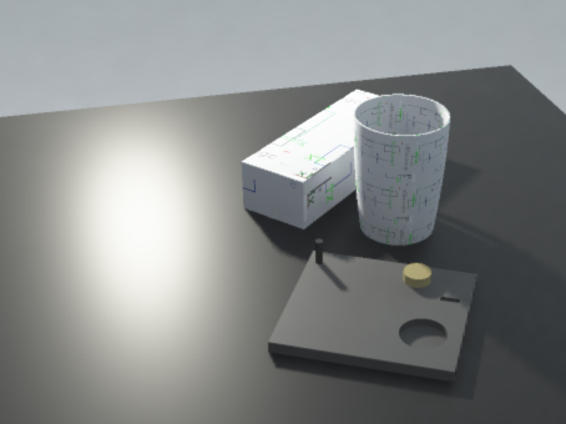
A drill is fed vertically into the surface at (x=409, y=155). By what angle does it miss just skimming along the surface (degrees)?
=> 2 degrees
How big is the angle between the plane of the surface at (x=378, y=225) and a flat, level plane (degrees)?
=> 84 degrees
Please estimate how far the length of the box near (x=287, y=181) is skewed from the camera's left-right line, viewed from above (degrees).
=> 54 degrees
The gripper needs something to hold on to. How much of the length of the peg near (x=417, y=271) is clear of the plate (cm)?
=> 1.0 centimetres
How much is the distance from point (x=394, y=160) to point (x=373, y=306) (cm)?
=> 14.5 centimetres
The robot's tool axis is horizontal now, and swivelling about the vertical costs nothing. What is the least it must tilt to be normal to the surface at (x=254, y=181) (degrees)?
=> 0 degrees
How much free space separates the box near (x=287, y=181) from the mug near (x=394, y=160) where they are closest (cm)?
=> 1.8 centimetres
